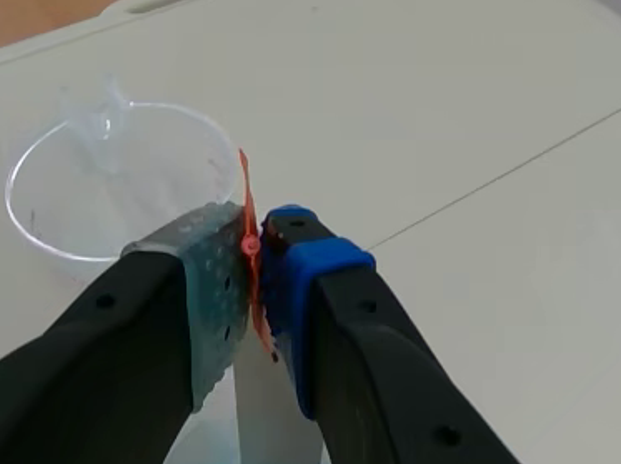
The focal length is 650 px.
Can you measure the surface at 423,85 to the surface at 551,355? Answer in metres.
They're about 0.205 m apart.
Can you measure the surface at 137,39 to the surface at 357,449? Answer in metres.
They're about 0.430 m apart.
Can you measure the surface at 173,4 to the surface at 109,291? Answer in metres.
They're about 0.462 m apart.
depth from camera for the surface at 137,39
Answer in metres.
The camera is 0.457 m from the surface at 137,39.
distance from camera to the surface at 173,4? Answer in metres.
0.507 m.
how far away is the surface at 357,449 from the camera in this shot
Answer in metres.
About 0.080 m from the camera.
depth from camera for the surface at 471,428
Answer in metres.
Looks like 0.067 m.
